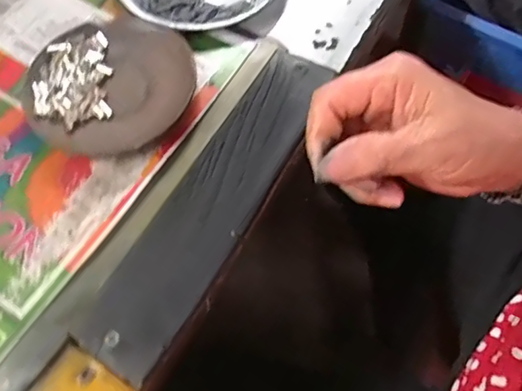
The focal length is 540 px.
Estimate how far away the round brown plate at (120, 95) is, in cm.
37.2
